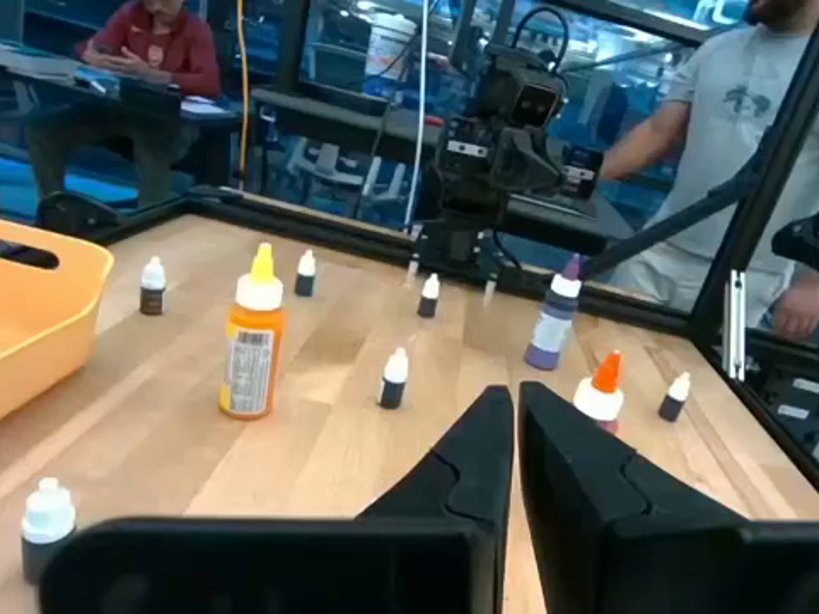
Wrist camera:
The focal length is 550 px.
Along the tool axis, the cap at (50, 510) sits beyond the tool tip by 9.0 centimeters.
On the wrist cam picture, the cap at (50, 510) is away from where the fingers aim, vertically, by 10.1 centimeters down.
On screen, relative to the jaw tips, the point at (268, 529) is lower.
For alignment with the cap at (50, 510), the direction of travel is left.
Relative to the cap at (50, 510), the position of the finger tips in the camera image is higher.
